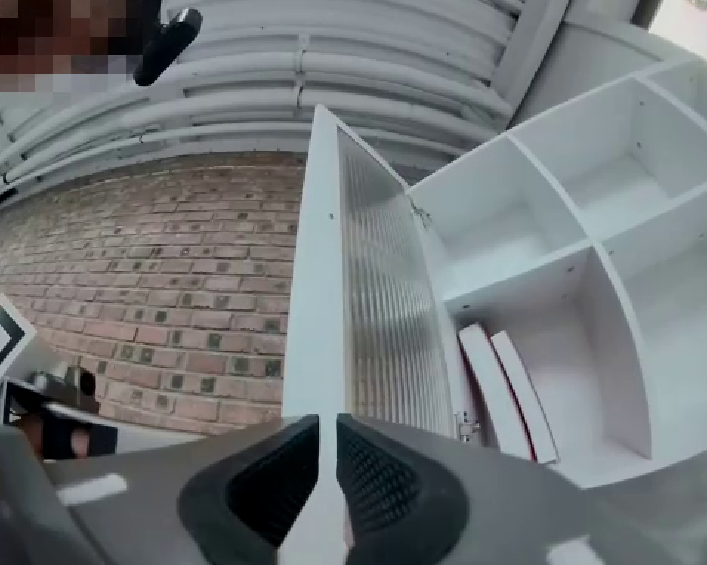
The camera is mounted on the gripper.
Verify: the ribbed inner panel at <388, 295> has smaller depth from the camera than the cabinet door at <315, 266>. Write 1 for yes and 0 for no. 0
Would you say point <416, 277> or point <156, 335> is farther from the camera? point <156, 335>
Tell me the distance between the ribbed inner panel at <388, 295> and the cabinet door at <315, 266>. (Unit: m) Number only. 0.111
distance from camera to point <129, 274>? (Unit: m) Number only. 0.550
